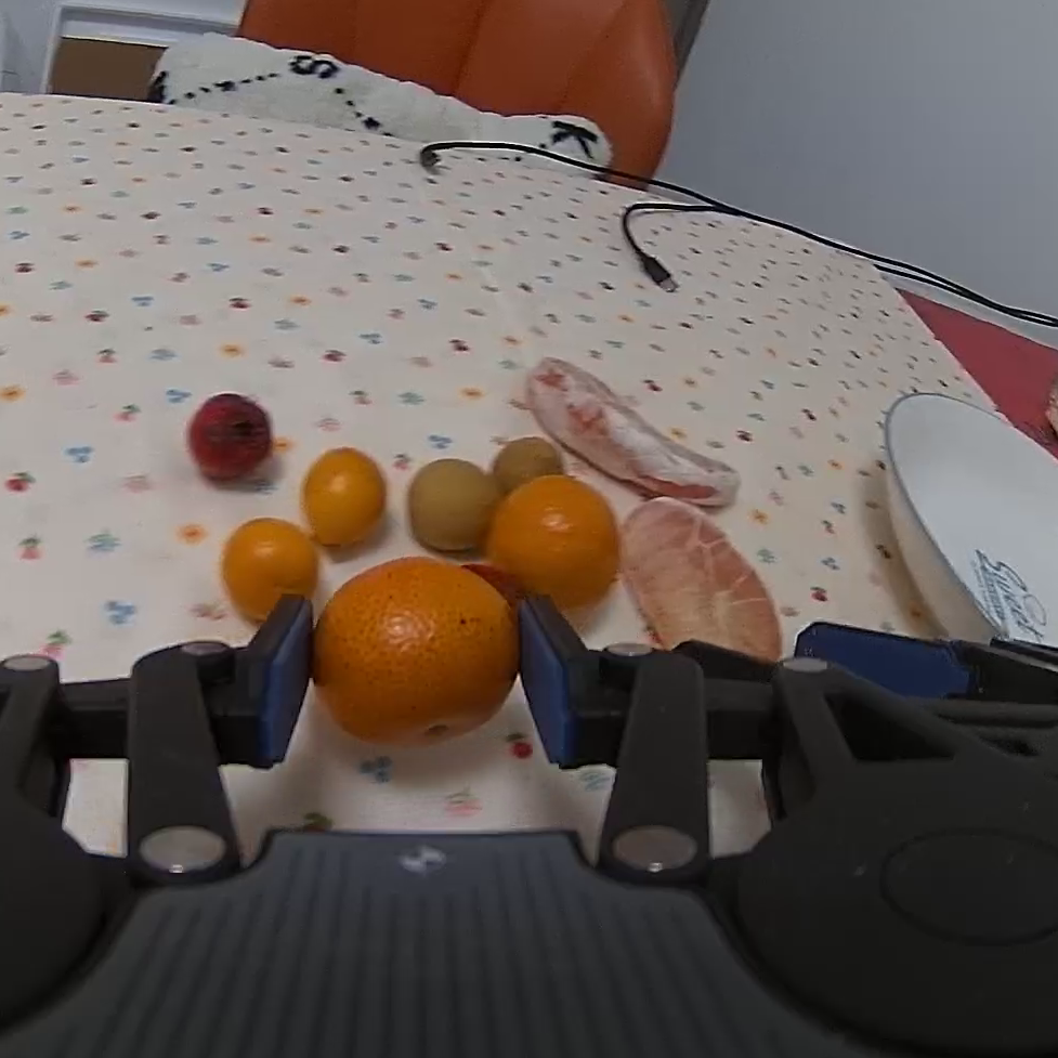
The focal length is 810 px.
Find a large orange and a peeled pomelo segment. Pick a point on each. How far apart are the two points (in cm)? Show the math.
Large orange: at (414, 644), depth ≈ 13.4 cm
Peeled pomelo segment: at (696, 590), depth ≈ 22.6 cm
Difference across the image ≈ 8.4 cm
Depth difference = 22.6 - 13.4 = 9.2 cm
Total distance = √(difference across the image² + depth difference²) = √(8.4² + 9.2²) = 12.5 cm
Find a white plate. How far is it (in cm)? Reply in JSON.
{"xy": [1009, 547], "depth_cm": 31.2}
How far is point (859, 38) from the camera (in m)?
1.153
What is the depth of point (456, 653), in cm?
13.5
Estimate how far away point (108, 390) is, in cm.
24.5
